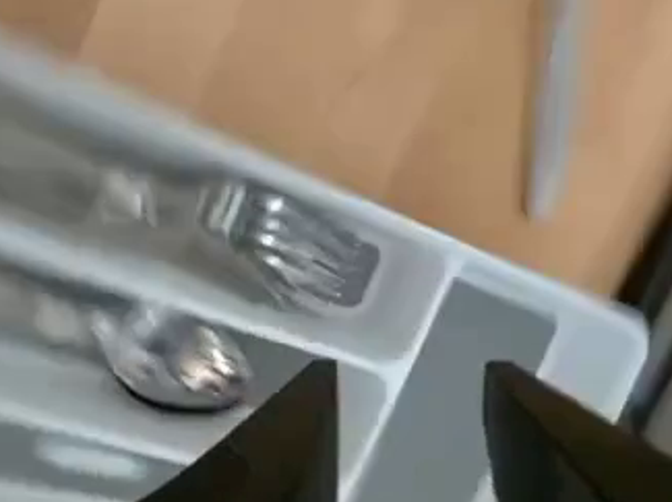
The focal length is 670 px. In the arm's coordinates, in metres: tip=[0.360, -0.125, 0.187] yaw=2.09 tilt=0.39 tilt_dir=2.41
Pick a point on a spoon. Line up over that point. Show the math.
Spoon: at (172, 356)
Going straight down, the gripper lands at: (216, 225)
Error right in the picture ≈ -0.020 m
Error up in the picture ≈ -0.049 m
Picture right, in the arm's axes = (cos(yaw), sin(yaw)) = (cos(2.09), sin(2.09)) = (-0.496, 0.868)
Picture up, in the arm's axes = (-sin(yaw), cos(yaw)) = (-0.868, -0.496)
Move = error right × picture right + error up × picture up = -0.020 × (-0.496, 0.868) + (-0.049) × (-0.868, -0.496) = (0.052, 0.007) m
Target = tip + move = (0.360, -0.125) + (0.052, 0.007) = (0.412, -0.118) m
Length of the move = √(0.052² + 0.007²) = 0.052 m
Lined up before the move (within 0.02 m)? 0.052 ≥ 0.02, so no
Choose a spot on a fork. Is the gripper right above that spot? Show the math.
Fork: at (284, 244)
Going straight down, the gripper lands at: (216, 225)
Error right in the picture ≈ 0.026 m
Error up in the picture ≈ -0.009 m
Picture right, in the arm's axes = (cos(yaw), sin(yaw)) = (cos(2.09), sin(2.09)) = (-0.496, 0.868)
Picture up, in the arm's axes = (-sin(yaw), cos(yaw)) = (-0.868, -0.496)
Move = error right × picture right + error up × picture up = 0.026 × (-0.496, 0.868) + (-0.009) × (-0.868, -0.496) = (-0.005, 0.027) m
Target = tip + move = (0.360, -0.125) + (-0.005, 0.027) = (0.355, -0.098) m
Length of the move = √((-0.005)² + 0.027²) = 0.027 m
Lined up (within 0.02 m)? 0.027 ≥ 0.02, so no
